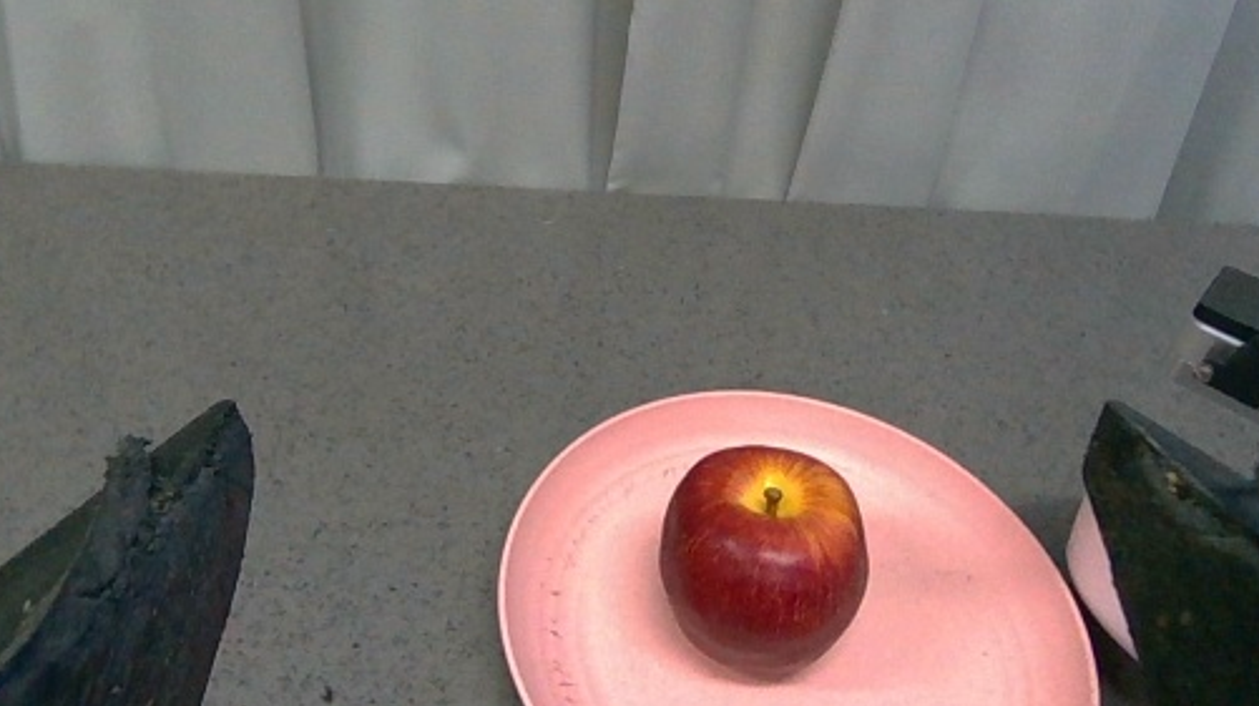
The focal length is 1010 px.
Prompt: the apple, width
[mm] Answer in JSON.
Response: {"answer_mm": 75}

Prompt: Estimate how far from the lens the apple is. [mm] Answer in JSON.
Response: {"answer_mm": 349}

